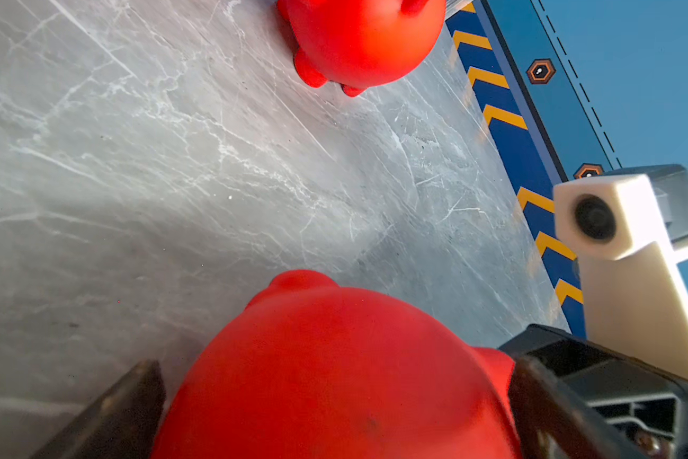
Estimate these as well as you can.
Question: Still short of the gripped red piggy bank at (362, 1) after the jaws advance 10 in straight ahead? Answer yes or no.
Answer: no

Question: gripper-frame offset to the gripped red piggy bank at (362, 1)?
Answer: 0.5 in to the right, 3.2 in up, 6.1 in forward

